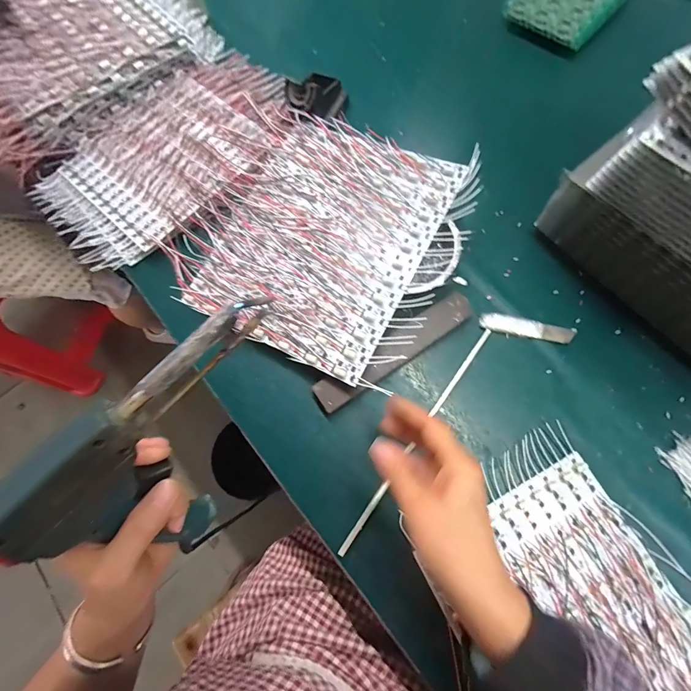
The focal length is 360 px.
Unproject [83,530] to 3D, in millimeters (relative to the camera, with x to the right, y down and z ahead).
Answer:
(-152, 107, 206)

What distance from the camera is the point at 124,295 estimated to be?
2.847 ft

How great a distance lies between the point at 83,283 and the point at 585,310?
0.941m

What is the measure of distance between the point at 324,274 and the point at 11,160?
43.7 centimetres

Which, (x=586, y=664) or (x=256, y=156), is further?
(x=256, y=156)

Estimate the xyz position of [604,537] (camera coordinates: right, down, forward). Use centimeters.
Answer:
(24.5, 18.2, 33.6)

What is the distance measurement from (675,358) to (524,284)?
0.589 feet

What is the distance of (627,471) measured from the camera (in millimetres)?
359

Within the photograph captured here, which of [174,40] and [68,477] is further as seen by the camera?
[174,40]

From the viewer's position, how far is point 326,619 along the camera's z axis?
40.6 cm

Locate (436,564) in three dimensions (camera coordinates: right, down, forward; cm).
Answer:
(5.7, 13.7, 22.3)

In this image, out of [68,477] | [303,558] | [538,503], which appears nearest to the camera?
[68,477]

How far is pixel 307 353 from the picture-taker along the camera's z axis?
37.7 cm

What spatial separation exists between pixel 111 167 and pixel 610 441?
0.681 meters

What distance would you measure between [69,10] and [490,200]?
0.619m

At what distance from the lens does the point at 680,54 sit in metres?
0.269

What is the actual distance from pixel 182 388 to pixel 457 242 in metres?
0.323

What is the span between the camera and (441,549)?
0.226m

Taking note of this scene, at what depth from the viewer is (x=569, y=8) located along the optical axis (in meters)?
0.550

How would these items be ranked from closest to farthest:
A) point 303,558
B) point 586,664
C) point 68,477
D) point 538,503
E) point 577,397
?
point 68,477 → point 586,664 → point 538,503 → point 577,397 → point 303,558

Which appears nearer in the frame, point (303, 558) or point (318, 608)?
point (318, 608)

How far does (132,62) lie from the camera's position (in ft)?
1.524

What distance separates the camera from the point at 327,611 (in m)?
0.409
